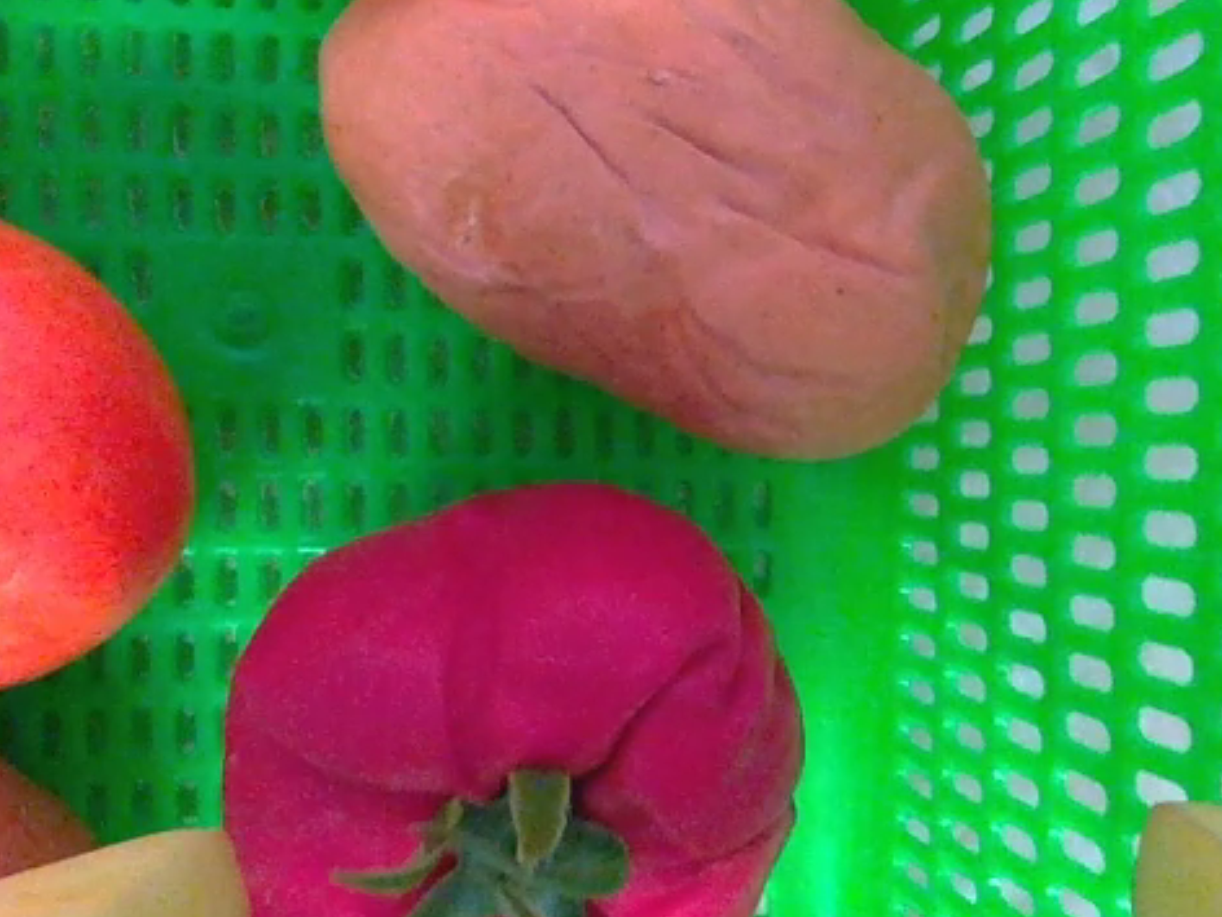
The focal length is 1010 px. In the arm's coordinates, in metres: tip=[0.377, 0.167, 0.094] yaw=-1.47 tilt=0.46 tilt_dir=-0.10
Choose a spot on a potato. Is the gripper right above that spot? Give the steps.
Potato: at (617, 125)
Spot straight below the gripper: (677, 832)
Gap right in the image: about -0.003 m
Gap up in the image: about 0.076 m
Image right, in the arm's axes = (cos(yaw), sin(yaw)) = (cos(-1.47), sin(-1.47)) = (0.101, -0.995)
Image up, in the arm's axes = (-sin(yaw), cos(yaw)) = (0.995, 0.101)
Move = gap right * image right + gap up * image up = -0.003 * (0.101, -0.995) + 0.076 * (0.995, 0.101) = (0.075, 0.011) m
New position = tip + move = (0.377, 0.167) + (0.075, 0.011) = (0.452, 0.178) m
Length of the move = sqrt(0.075^2 + 0.011^2) = 0.076 m
Lined up (within 0.02 m)? 0.076 >= 0.02, so no
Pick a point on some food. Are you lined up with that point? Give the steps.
Food: at (14, 467)
Spot straight below the gripper: (677, 832)
Gap right in the image: about -0.070 m
Gap up in the image: about 0.039 m
Image right, in the arm's axes = (cos(yaw), sin(yaw)) = (cos(-1.47), sin(-1.47)) = (0.101, -0.995)
Image up, in the arm's axes = (-sin(yaw), cos(yaw)) = (0.995, 0.101)
Move = gap right * image right + gap up * image up = -0.070 * (0.101, -0.995) + 0.039 * (0.995, 0.101) = (0.032, 0.074) m
New position = tip + move = (0.377, 0.167) + (0.032, 0.074) = (0.409, 0.241) m
Length of the move = sqrt(0.032^2 + 0.074^2) = 0.081 m
Lined up (within 0.02 m)? 0.081 >= 0.02, so no
